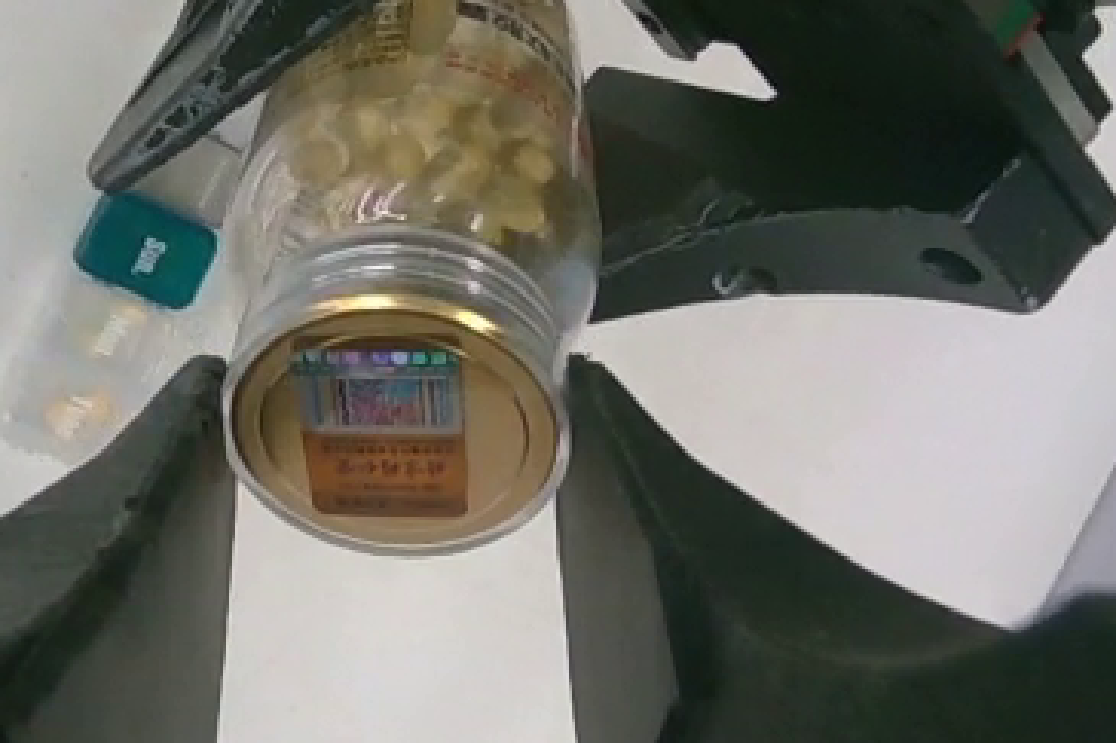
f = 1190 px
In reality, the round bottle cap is 4 centimeters wide.
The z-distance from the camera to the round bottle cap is 13 centimeters.
